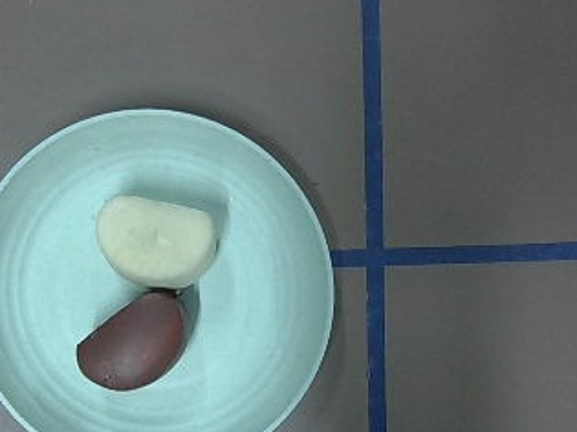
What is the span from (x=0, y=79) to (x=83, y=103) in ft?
0.158

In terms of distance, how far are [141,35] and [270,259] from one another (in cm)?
14.5

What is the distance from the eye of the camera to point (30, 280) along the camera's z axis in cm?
47.4

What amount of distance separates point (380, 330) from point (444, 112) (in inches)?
5.06

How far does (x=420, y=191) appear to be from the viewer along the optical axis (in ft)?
1.591

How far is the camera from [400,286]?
19.11 inches

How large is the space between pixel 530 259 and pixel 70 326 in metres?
0.265

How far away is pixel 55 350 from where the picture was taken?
0.476 metres

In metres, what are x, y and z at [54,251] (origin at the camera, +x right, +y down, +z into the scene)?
(-0.133, 0.020, 0.476)

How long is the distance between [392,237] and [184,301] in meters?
0.124

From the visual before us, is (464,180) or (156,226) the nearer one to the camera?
(156,226)

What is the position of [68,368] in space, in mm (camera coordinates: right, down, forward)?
(-126, 88, 477)

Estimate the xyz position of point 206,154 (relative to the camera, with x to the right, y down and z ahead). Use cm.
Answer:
(-4.6, -3.4, 47.2)

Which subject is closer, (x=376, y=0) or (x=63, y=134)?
(x=63, y=134)

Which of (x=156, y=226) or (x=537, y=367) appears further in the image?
(x=537, y=367)

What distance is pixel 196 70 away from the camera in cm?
48.1

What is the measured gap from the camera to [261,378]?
1.563ft

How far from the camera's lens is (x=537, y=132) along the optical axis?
48.7 cm

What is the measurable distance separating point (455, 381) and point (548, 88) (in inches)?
6.85

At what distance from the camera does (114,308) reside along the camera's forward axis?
478mm

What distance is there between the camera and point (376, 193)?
0.484 metres
